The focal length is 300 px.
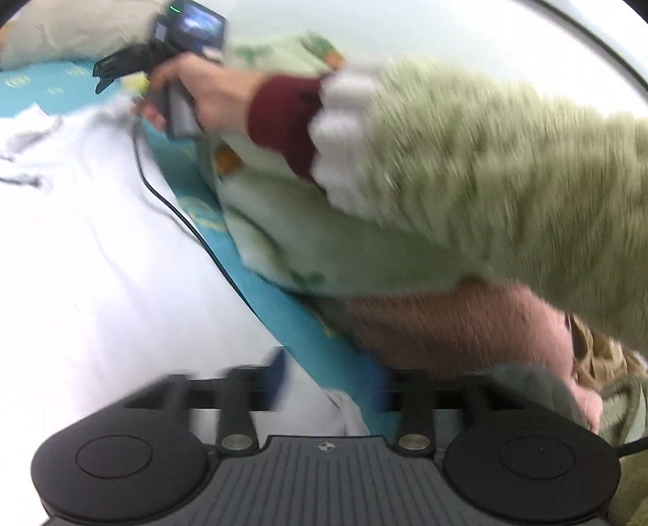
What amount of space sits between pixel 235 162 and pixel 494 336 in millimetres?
295

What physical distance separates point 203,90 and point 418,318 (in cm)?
28.1

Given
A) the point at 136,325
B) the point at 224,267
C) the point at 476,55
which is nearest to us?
the point at 136,325

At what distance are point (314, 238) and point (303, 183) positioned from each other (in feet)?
0.170

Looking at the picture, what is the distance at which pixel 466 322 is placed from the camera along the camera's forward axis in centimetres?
22.3

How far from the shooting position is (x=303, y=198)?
0.828 feet

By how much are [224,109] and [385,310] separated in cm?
22.7

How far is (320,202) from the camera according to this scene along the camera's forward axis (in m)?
0.247

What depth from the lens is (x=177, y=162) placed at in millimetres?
369

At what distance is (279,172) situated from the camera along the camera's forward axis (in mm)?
260

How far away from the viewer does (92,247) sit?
0.622 ft

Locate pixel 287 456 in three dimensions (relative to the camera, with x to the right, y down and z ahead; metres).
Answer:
(-0.008, 0.037, 0.056)

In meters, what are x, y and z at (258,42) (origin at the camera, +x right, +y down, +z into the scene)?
(-0.075, -0.261, 0.246)

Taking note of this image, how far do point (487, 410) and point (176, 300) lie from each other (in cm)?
21.2

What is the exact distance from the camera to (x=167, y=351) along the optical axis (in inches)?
6.99

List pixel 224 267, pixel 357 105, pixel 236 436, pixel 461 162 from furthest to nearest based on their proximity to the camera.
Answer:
pixel 224 267, pixel 357 105, pixel 461 162, pixel 236 436

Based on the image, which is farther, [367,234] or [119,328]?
[367,234]

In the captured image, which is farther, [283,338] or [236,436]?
[283,338]

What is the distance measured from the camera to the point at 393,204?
16.6 centimetres

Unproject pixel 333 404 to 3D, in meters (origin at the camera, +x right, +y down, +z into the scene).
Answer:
(0.005, 0.095, 0.220)

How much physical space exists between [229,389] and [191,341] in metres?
0.126

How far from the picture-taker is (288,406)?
7.77 inches

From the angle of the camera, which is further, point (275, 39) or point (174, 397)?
point (275, 39)
